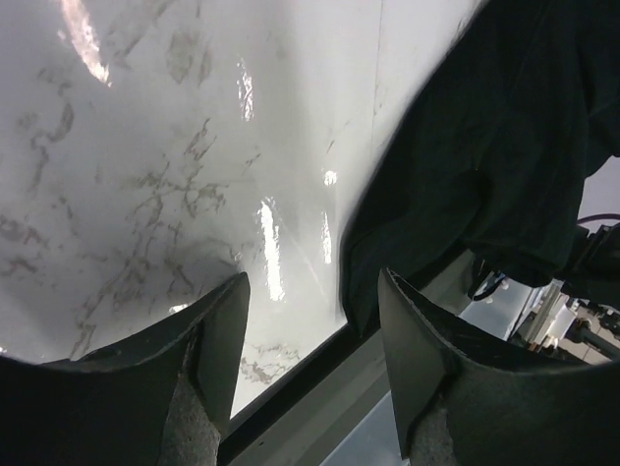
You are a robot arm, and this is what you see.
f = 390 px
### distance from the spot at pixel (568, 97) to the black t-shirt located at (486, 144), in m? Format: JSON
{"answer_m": 0.049}

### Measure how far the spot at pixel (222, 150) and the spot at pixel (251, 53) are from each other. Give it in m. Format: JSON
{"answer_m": 0.030}

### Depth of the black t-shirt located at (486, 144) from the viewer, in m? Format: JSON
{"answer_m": 0.211}

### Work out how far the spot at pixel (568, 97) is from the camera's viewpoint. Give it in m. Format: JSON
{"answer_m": 0.205}

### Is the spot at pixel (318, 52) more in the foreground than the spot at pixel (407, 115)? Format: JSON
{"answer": true}

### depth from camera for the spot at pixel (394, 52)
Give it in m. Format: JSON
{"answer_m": 0.158}

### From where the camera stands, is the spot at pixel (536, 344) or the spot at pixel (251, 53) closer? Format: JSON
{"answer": "spot at pixel (251, 53)"}

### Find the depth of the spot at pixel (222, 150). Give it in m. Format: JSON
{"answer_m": 0.120}

